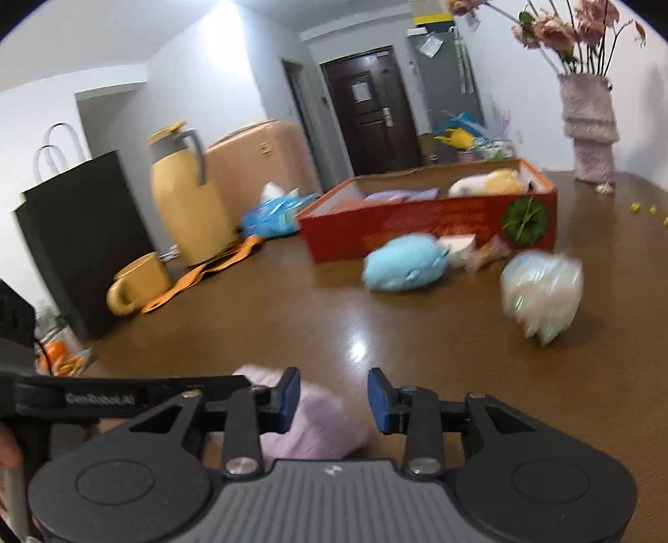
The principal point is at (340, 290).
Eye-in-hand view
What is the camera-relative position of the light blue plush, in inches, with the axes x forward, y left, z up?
(11.7, -2.8, 1.5)

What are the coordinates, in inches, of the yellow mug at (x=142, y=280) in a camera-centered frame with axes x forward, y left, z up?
(19.7, 14.2, 1.6)

